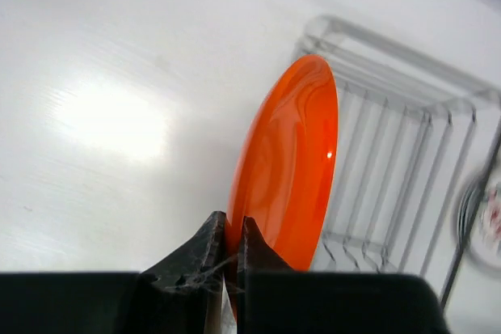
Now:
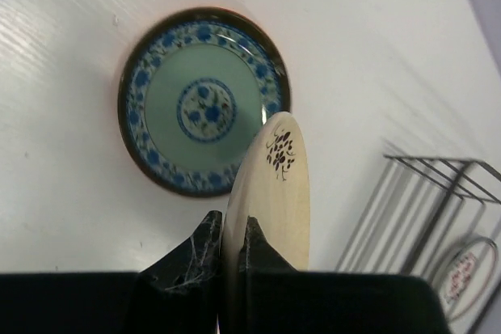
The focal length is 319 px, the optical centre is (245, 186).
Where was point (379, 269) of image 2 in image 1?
[361, 210]
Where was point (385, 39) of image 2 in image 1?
out of view
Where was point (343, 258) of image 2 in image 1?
hidden
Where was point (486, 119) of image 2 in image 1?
[449, 24]
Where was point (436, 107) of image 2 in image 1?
[361, 26]
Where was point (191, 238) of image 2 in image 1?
on the gripper
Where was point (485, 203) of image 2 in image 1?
out of view
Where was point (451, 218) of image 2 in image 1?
[451, 144]
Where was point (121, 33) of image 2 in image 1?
[31, 36]
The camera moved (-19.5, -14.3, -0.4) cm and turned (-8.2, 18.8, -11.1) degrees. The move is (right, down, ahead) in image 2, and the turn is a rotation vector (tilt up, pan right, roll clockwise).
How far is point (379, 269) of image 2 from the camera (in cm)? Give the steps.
Same point in image 1: (361, 210)
Lens distortion: small
With the camera's turn undone = (361, 210) rotated by (8.2, -18.8, 11.1) degrees = (250, 175)
Shift in x = 250 - 379 = -129 px
Pixels from centre = 250 - 245 = 5 px
Depth = (focal length × move right - pixels from centre × move ahead) / shift = (319 × (-19.5) - 5 × (-0.4)) / (-129) = (-6220.5 - (-2)) / (-129) = -6218.5 / (-129) = 48.2 cm
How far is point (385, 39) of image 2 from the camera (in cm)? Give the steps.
Same point in image 1: out of view, so can't triangulate
Estimated depth ≈ 34.1 cm
